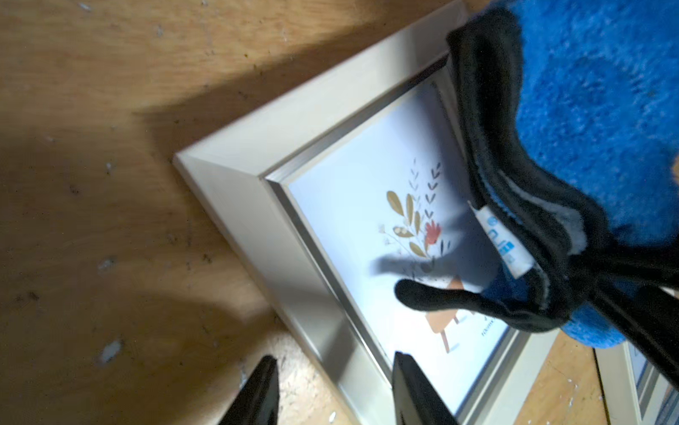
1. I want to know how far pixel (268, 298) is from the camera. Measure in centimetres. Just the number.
10.4
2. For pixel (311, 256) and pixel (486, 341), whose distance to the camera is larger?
pixel (486, 341)
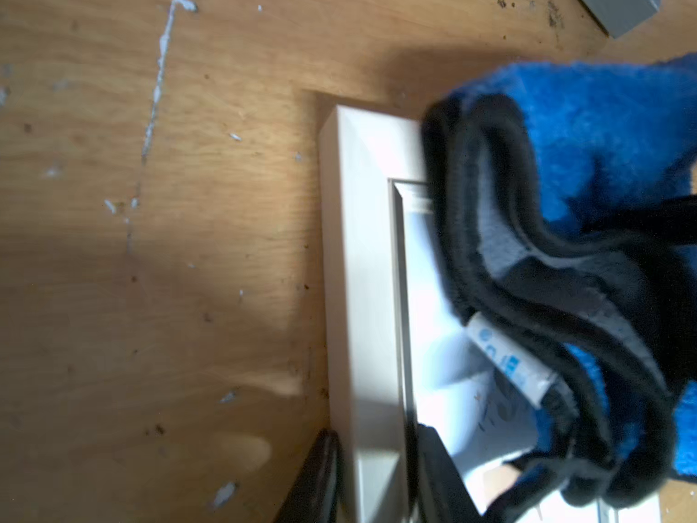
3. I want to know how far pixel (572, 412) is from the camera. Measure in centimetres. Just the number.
8.3
